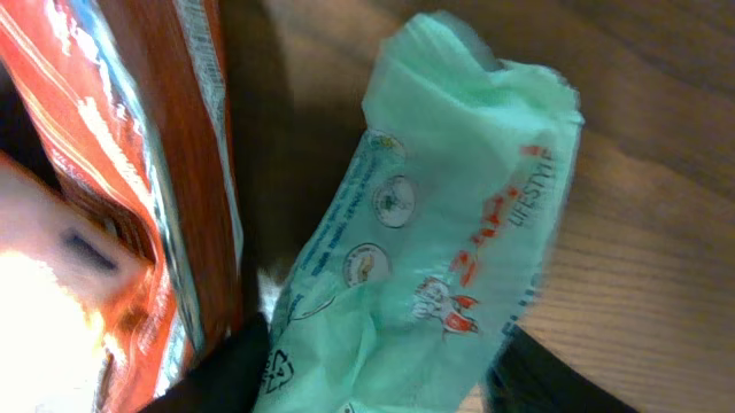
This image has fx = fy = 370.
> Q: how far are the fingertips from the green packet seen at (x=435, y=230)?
3.7cm
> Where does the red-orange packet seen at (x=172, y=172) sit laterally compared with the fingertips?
Left: 3.0cm
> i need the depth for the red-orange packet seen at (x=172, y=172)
6.0cm
